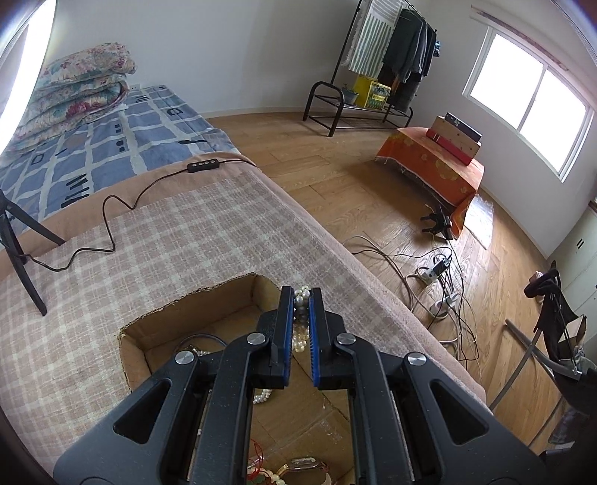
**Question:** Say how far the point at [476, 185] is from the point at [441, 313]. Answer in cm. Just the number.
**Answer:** 91.1

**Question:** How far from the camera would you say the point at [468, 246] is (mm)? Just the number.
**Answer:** 1128

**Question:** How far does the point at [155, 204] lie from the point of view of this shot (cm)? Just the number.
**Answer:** 33.9

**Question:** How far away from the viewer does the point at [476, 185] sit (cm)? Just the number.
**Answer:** 110.3

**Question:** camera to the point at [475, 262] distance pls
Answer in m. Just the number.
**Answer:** 1.044

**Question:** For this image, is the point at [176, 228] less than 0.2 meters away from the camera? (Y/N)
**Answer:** N

